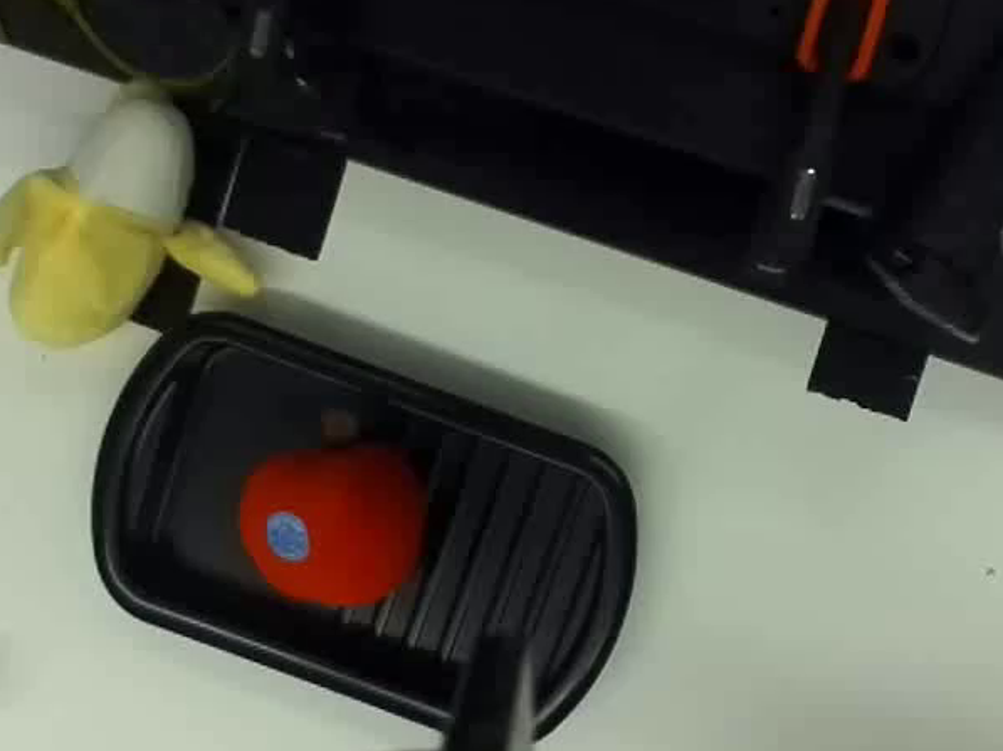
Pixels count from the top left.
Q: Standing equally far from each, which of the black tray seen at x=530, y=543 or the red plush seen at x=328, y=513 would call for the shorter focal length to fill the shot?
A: the black tray
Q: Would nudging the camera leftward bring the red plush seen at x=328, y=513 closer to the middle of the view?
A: yes
